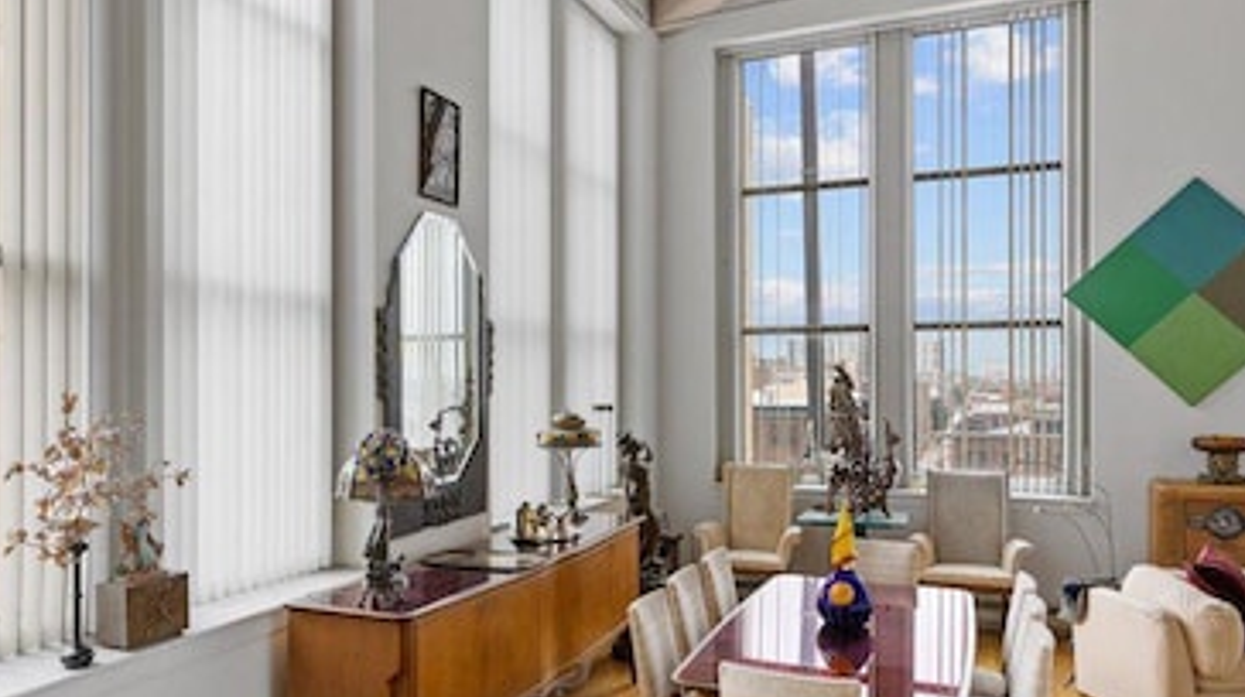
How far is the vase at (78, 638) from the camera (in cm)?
300.4
